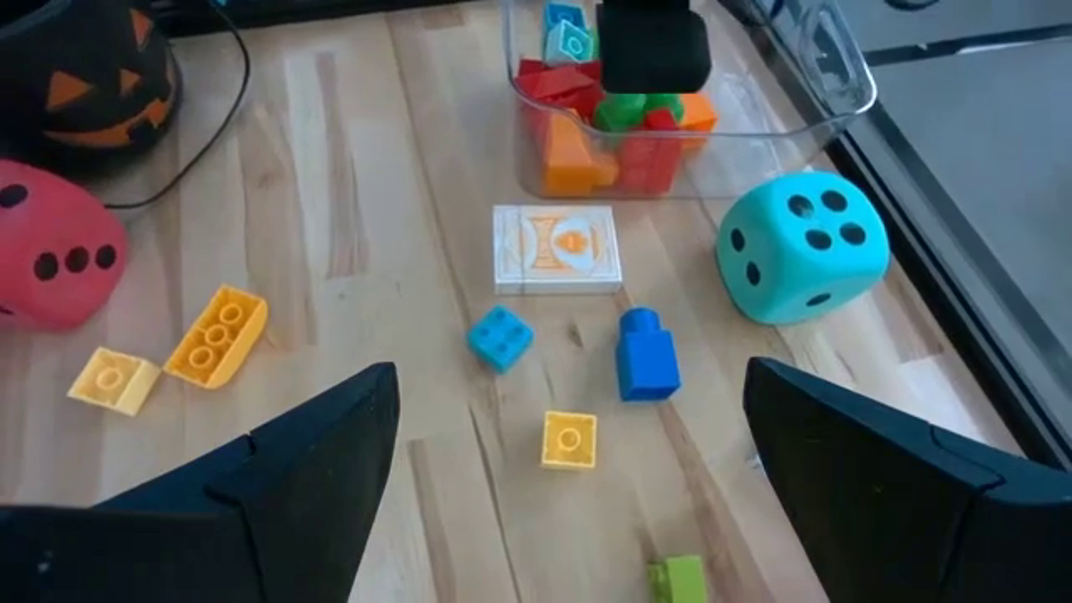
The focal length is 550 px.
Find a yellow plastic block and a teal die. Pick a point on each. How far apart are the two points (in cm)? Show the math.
Yellow plastic block: pixel (213, 349), depth ≈ 34.5 cm
Teal die: pixel (801, 248), depth ≈ 33.8 cm
Gap in the image plane ≈ 37.6 cm
Depth gap = 34.5 − 33.8 = 0.7 cm
Straight-line distance = √(gap in the image plane² + depth gap²) = √(37.6² + 0.7²) = 37.6 cm
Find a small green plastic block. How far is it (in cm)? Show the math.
Position in the image: (620, 109)
Edges: (595, 113), (644, 113)
Span in the image = 644 − 595 = 49 px
Real span ≈ 3.7 cm
Depth = focal length × real span ÷ span in the image = 550 × 3.7 ÷ 49 = 41.5 cm
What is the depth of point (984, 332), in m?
0.395
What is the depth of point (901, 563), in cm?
6.9
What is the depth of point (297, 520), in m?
0.068
